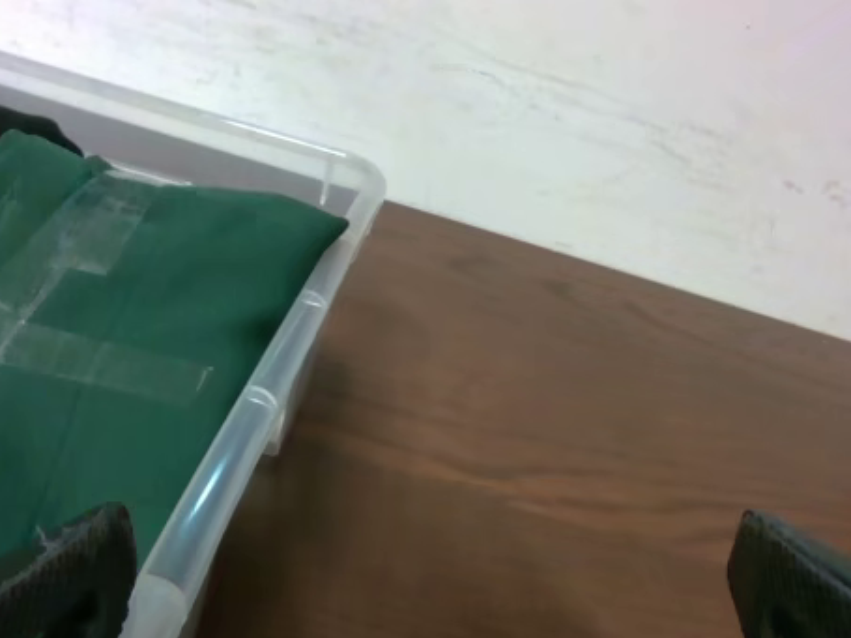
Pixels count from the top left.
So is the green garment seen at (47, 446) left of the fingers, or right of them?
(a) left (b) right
a
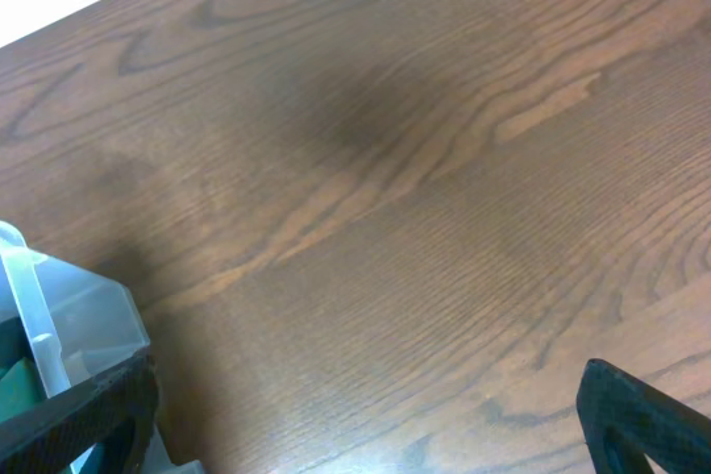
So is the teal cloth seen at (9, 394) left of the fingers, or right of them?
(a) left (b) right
a
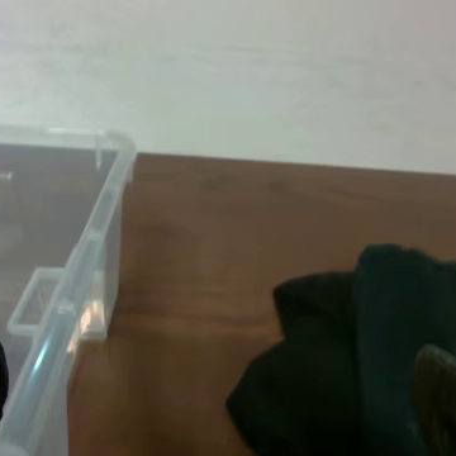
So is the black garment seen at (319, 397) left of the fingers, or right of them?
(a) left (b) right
b
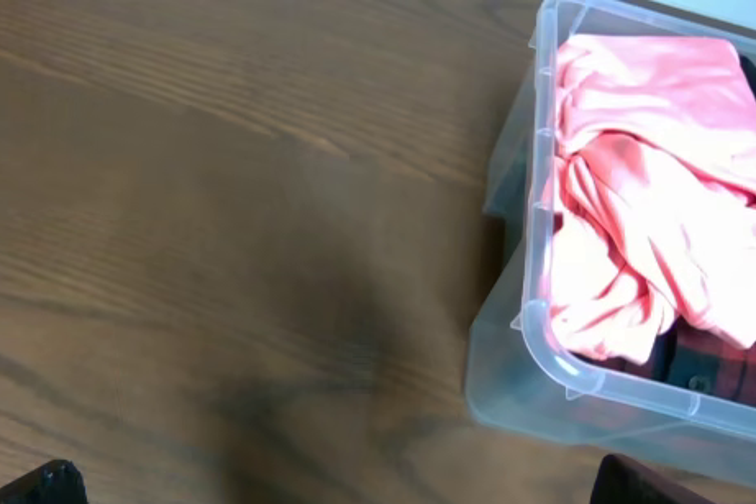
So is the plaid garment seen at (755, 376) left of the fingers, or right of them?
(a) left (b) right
b
